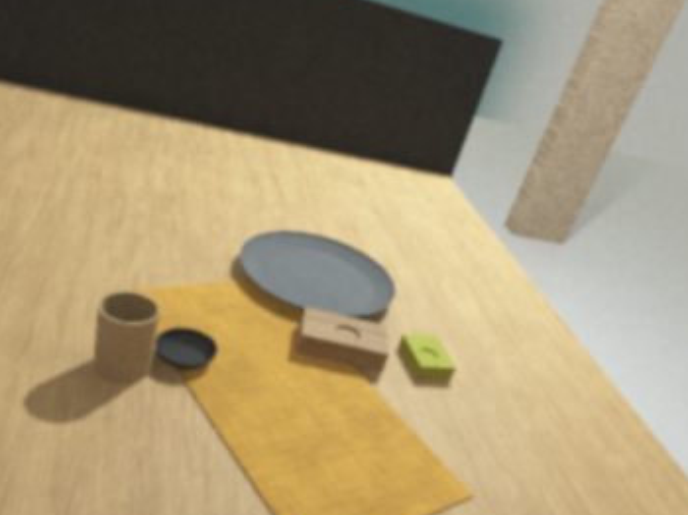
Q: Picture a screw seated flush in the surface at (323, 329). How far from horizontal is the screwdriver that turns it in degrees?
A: 88°
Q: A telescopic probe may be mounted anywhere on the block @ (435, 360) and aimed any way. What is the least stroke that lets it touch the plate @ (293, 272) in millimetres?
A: 52mm
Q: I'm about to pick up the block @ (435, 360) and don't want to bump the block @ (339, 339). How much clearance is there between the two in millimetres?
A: 26mm
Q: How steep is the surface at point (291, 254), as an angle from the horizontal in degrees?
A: 3°
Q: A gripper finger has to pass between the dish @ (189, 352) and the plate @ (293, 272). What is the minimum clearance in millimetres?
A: 132mm
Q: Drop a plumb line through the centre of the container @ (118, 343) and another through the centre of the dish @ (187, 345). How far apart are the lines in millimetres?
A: 66mm
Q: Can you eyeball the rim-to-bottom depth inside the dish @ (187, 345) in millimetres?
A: 14mm
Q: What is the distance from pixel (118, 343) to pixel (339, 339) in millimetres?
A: 254mm
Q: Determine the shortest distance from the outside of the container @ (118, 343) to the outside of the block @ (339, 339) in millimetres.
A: 168mm
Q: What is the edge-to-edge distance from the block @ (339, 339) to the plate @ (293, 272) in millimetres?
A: 12mm
